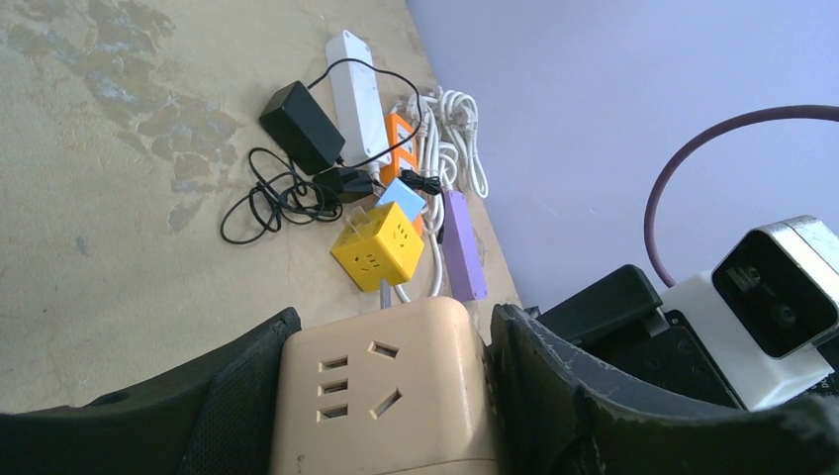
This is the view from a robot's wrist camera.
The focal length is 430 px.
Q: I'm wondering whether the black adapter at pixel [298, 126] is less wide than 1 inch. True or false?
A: false
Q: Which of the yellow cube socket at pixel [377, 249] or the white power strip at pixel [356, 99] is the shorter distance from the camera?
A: the yellow cube socket
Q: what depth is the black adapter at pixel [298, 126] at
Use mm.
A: ~368 millimetres
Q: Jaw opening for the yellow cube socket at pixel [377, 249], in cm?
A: ~8 centimetres
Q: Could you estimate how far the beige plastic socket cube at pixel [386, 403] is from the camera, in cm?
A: ~10 centimetres
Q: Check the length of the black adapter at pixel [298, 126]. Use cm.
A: ~8 centimetres
